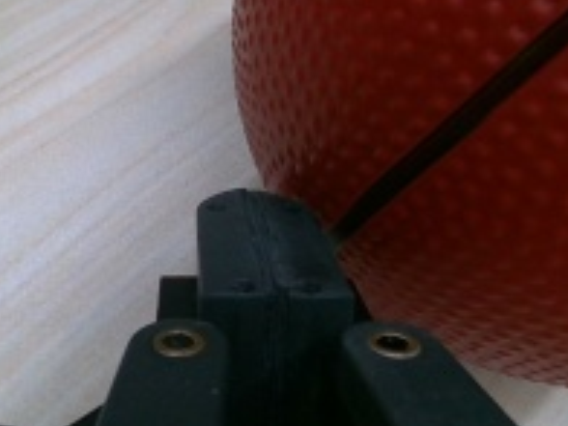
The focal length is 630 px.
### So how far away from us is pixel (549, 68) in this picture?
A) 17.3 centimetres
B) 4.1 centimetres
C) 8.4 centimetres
C

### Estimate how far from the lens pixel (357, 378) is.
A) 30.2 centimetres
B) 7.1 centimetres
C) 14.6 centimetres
B

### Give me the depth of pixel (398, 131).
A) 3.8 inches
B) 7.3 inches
A

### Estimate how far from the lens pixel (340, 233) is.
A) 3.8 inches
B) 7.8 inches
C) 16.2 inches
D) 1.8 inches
A

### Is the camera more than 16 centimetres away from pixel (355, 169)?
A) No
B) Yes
A

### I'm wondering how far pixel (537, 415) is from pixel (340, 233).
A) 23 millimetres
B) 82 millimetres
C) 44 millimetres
B

